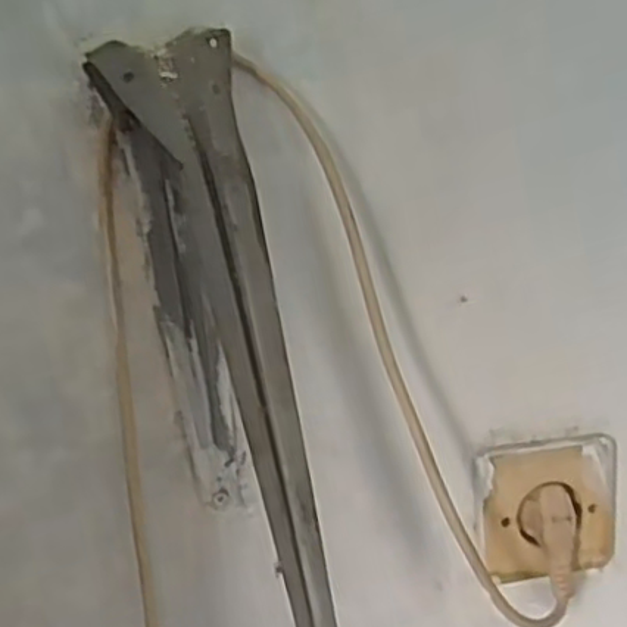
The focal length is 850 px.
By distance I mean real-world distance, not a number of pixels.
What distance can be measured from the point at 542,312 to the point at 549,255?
1.24 inches

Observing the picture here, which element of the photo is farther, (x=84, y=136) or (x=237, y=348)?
(x=84, y=136)

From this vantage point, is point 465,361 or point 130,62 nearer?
point 130,62

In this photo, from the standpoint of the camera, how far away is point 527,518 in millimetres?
471

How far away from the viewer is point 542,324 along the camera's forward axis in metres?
0.46

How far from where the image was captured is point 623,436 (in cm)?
47.9

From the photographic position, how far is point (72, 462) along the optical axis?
429 mm

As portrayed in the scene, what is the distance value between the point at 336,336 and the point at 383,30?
6.06 inches

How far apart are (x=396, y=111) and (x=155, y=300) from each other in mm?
152

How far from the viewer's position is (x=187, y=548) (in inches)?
17.59

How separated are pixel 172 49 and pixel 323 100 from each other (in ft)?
0.27

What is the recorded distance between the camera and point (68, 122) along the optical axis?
1.305 ft

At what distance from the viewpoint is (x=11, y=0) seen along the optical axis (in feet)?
1.26

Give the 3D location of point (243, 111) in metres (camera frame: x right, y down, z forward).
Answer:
(-0.033, -0.097, 0.412)

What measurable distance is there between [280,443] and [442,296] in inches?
5.45

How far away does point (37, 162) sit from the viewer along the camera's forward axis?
0.40m

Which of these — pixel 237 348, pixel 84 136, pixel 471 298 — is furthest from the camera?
pixel 471 298

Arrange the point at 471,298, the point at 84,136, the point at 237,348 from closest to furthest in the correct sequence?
the point at 237,348, the point at 84,136, the point at 471,298

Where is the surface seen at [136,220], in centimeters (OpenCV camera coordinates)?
(-8.4, -4.4, 41.0)

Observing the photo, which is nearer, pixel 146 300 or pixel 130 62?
pixel 130 62

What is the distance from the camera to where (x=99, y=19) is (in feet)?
1.29

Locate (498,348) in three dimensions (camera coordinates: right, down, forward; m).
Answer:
(0.100, 0.019, 0.458)

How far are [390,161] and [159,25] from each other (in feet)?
0.42
